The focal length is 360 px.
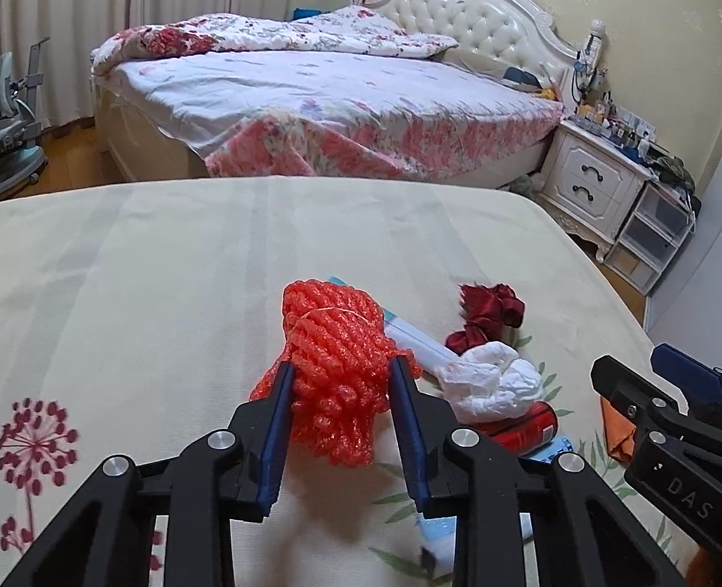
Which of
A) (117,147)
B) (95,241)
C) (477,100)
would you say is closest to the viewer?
(95,241)

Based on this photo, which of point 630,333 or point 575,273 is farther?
point 575,273

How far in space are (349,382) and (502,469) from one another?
0.06 m

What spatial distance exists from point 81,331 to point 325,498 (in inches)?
6.34

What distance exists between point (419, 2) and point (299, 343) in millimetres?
2656

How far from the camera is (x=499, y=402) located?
141 millimetres

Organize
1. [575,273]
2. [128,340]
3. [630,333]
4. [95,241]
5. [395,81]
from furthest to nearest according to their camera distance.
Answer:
1. [395,81]
2. [575,273]
3. [630,333]
4. [95,241]
5. [128,340]

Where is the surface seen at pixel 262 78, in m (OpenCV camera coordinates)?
(-0.194, -0.434, 0.613)

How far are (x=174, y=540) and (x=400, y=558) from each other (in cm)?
10.8

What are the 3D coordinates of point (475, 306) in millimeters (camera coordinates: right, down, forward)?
(69, 8, 208)

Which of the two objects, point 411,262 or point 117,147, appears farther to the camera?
point 117,147

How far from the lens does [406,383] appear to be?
0.343 feet

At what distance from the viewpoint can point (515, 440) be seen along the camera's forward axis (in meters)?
0.14

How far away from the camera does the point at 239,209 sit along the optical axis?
266mm

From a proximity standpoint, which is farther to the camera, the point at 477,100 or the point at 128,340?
the point at 477,100

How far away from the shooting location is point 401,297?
0.23 meters

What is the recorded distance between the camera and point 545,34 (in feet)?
4.79

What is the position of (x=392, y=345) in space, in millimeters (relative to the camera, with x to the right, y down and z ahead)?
(12, 19, 132)

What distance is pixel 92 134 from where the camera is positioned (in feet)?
5.71

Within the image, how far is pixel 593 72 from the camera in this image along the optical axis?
4.546 ft

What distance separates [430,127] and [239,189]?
592mm

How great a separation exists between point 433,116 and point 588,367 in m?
0.69

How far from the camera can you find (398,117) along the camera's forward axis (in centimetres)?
64.1
